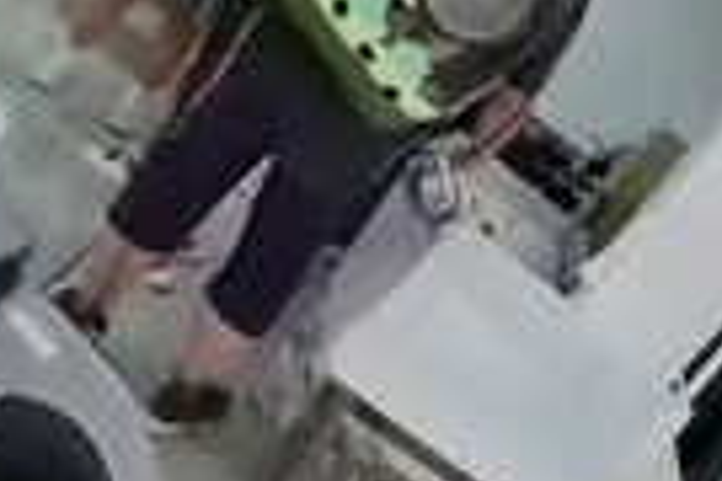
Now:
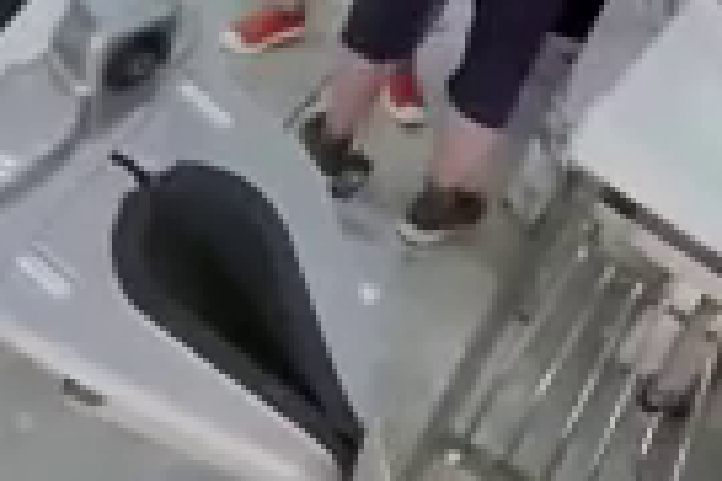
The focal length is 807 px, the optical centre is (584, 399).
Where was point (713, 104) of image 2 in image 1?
[469, 327]
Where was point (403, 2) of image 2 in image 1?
[178, 193]
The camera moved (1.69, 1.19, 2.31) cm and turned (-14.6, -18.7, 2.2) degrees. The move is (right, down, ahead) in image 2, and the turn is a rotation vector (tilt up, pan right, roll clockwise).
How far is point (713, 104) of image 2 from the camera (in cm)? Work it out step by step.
Same point in image 1: (469, 327)
Lens distortion: too large to triangulate
Depth ≈ 106.7 cm
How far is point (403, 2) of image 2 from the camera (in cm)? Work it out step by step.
Same point in image 1: (178, 193)
Lens distortion: too large to triangulate
Depth ≈ 139.6 cm
